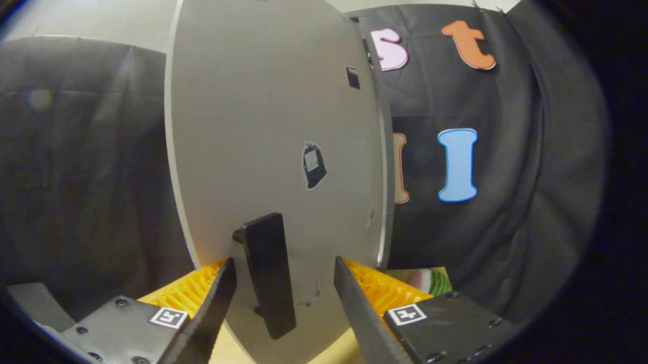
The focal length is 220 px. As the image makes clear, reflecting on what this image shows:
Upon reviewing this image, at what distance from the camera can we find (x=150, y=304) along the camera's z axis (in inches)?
2.27

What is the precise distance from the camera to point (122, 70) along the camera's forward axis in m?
0.47

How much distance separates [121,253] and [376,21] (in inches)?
55.95

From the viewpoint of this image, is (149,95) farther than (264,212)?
Yes

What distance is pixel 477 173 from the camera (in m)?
0.60

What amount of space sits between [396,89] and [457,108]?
21.6 centimetres

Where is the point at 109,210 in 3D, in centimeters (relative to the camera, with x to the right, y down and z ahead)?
(-79.7, 14.1, 52.3)

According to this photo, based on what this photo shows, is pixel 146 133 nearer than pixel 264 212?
No

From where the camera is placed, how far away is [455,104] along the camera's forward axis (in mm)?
572

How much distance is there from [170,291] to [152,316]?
0.03 m

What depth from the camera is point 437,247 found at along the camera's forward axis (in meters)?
0.71

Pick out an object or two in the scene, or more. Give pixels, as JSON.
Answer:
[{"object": "shoe cabinet door", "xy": [270, 125]}, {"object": "small dark sticker", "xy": [313, 165]}]

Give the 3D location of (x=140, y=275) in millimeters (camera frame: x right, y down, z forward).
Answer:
(-765, 487, 617)

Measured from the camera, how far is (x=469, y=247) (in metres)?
0.66

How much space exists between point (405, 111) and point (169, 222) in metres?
1.07

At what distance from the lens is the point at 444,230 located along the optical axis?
69.1cm

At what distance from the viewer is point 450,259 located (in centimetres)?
70.4

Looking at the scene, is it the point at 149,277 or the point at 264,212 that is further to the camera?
the point at 149,277
